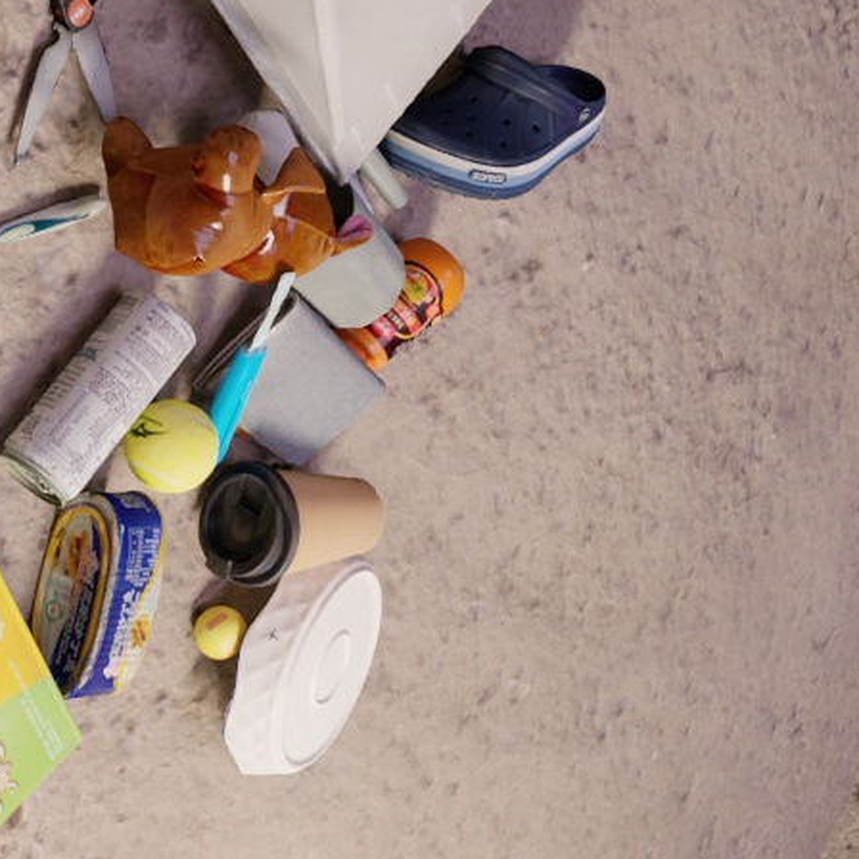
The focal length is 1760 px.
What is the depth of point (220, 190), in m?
1.069
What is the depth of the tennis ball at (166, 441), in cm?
121.9
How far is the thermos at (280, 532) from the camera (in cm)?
132.9
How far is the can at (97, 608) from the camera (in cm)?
120.4
